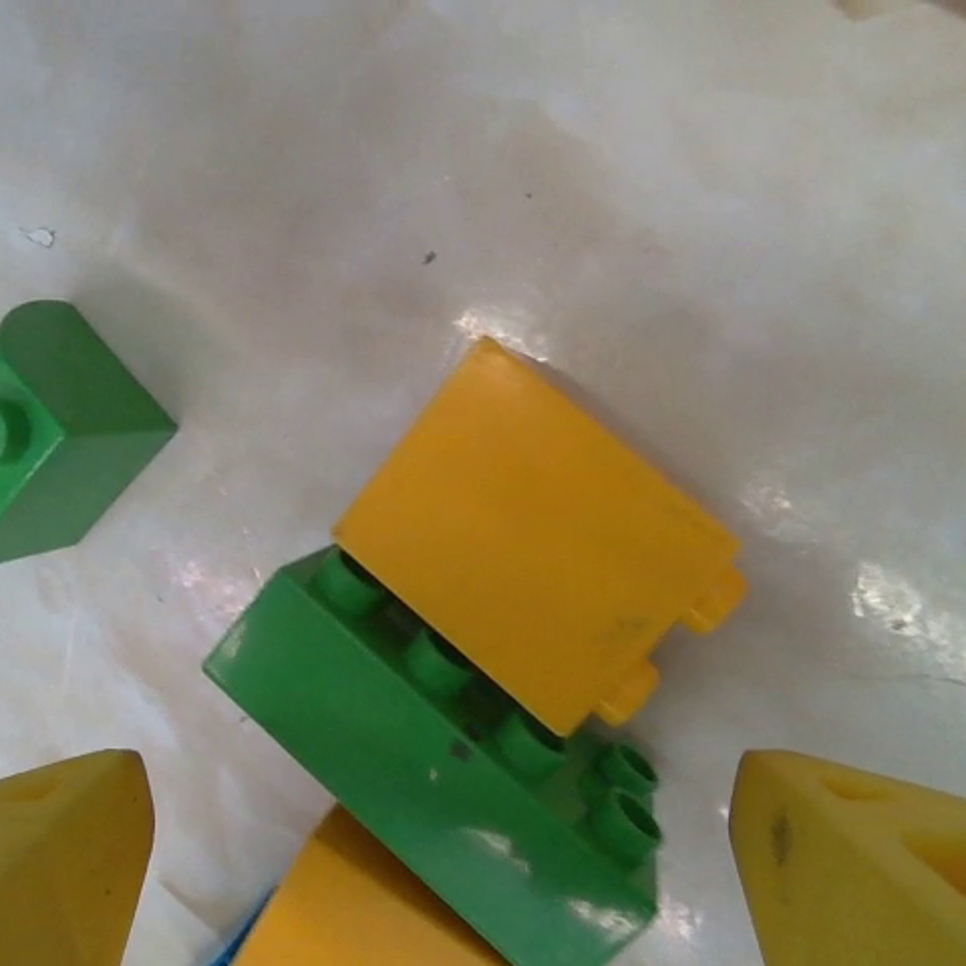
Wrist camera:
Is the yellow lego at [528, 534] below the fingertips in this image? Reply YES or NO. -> NO.
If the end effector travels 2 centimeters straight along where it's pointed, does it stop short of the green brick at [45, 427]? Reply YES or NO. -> YES.
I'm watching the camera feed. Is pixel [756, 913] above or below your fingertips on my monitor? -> Below.
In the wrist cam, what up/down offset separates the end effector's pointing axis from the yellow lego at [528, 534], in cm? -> 2.7 up
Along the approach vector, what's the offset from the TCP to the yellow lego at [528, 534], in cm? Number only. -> 1.3
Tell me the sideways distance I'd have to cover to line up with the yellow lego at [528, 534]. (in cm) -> 1.0 right
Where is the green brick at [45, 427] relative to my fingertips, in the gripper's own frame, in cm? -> 5.6 left; 3.2 up; 3.6 forward
